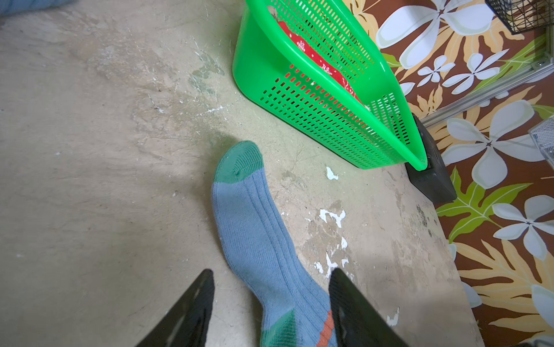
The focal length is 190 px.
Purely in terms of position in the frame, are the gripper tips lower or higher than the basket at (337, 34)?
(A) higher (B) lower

B

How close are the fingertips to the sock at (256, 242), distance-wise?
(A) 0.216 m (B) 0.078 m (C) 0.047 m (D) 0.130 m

B

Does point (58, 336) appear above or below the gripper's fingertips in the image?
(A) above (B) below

B

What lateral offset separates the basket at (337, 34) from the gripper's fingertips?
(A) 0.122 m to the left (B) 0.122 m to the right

B

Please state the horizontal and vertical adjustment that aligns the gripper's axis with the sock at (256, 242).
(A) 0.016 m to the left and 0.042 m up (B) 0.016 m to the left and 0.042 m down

B

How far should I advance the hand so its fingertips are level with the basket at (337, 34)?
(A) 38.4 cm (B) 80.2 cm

A

